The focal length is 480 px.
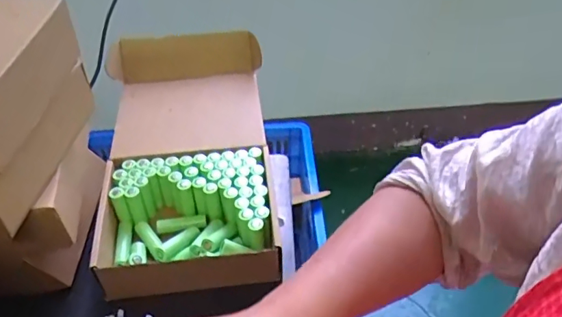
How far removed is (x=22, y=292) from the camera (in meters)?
0.435

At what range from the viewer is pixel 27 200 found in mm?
372

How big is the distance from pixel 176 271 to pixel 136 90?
0.851 ft

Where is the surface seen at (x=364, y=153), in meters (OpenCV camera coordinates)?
(0.287, -0.016, 1.664)

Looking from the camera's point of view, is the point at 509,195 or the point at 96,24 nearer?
the point at 509,195

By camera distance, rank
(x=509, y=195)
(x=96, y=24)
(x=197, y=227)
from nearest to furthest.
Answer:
1. (x=509, y=195)
2. (x=197, y=227)
3. (x=96, y=24)

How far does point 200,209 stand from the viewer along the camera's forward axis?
0.499 metres

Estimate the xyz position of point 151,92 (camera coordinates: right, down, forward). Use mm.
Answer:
(-156, -80, 584)

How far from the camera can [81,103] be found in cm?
46.3

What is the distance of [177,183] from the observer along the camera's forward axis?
485 mm

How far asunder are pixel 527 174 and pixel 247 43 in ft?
1.293

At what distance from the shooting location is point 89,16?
1.080 meters

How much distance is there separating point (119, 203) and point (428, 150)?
29.4cm

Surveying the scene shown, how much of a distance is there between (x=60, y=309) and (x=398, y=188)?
1.059 ft

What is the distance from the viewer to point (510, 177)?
29.0cm

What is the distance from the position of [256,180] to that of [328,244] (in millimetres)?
176

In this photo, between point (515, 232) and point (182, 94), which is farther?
point (182, 94)

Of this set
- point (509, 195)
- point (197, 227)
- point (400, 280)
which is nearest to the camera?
point (509, 195)

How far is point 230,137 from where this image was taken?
1.920ft

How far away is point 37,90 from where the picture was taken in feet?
1.263

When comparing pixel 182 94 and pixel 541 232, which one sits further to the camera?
pixel 182 94

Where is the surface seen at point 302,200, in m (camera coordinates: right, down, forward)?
(0.047, 0.089, 1.032)

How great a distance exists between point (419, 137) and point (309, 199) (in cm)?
87.6
